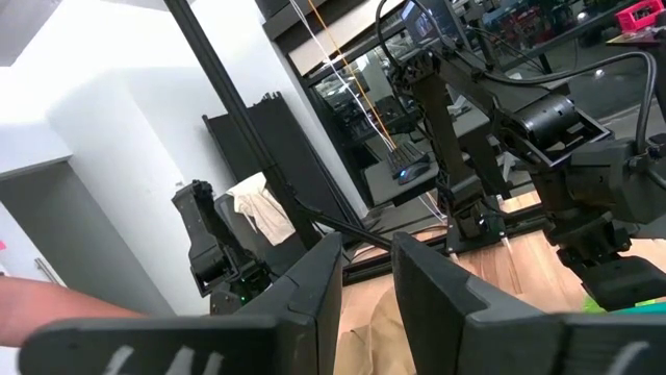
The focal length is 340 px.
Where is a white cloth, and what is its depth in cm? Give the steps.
Location: (255, 203)
Edges: (243, 182), (278, 243)
Size in the image = sqrt((278 - 243)**2 + (243 - 182)**2) = 70 px
Actual size ~ 42.9 cm
Depth = focal length * actual size / size in the image = 340 * 42.9 / 70 = 208.4 cm
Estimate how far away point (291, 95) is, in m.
3.62
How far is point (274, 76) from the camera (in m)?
3.59
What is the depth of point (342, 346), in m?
0.61
